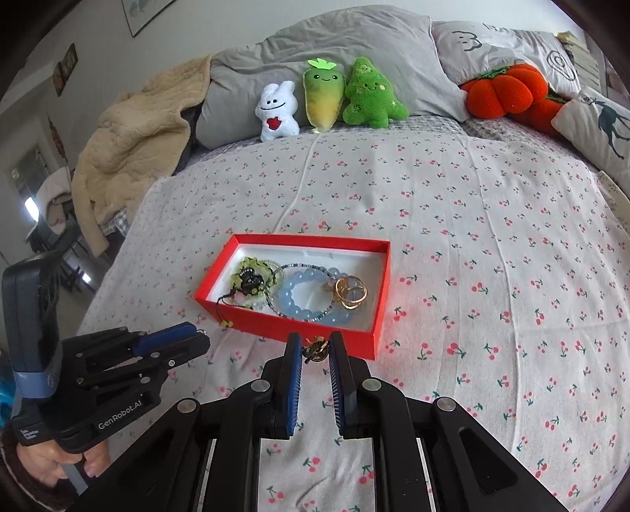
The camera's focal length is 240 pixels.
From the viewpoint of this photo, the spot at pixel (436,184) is 317 mm away.
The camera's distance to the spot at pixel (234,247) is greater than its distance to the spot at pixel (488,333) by 94 mm.
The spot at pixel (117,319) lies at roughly 320 mm from the camera.
